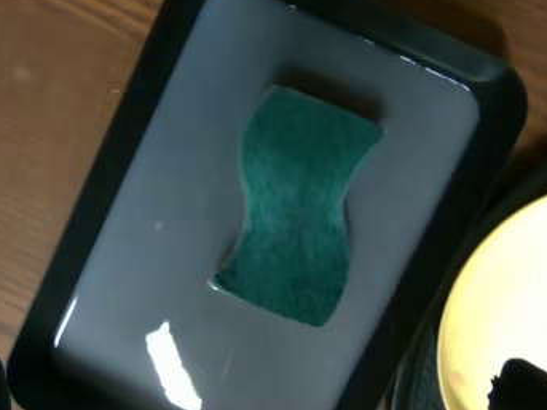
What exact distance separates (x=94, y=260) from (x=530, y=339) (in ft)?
0.84

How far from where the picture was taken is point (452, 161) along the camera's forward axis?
0.30 m

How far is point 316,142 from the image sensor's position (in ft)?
0.87

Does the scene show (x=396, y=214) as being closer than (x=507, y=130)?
No

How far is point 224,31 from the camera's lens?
0.954 feet

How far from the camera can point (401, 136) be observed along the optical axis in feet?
0.97

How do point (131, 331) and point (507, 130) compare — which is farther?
point (131, 331)

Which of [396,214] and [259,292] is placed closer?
[259,292]

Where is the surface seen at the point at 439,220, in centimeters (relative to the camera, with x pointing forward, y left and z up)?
(29.8, -9.4, -0.9)

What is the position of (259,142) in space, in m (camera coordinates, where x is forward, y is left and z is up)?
(0.269, 0.008, 0.032)

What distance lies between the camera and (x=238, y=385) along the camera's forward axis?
310mm

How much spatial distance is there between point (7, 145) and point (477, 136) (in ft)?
0.89

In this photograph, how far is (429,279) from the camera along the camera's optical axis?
0.28 meters

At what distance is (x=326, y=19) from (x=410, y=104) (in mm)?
67

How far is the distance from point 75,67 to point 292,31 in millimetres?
127

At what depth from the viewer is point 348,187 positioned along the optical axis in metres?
0.28

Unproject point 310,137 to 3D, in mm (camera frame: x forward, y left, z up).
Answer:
(265, -18, 34)

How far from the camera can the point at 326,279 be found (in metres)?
0.27

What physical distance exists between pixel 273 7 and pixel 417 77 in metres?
0.09

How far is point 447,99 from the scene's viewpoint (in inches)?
11.54

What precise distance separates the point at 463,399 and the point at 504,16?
220 mm
